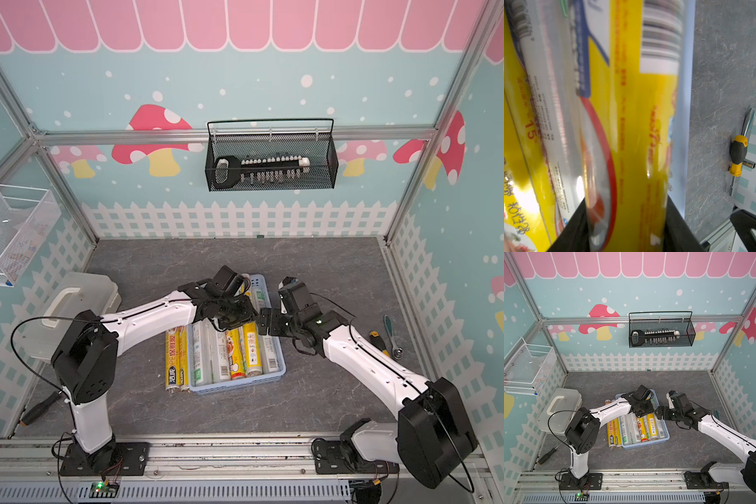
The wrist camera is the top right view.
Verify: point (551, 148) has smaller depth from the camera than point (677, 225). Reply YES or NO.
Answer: NO
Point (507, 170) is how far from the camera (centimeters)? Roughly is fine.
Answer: 9
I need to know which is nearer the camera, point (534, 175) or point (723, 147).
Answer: point (534, 175)
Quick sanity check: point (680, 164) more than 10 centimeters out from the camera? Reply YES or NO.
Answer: YES
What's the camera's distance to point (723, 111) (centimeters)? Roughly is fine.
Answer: 32
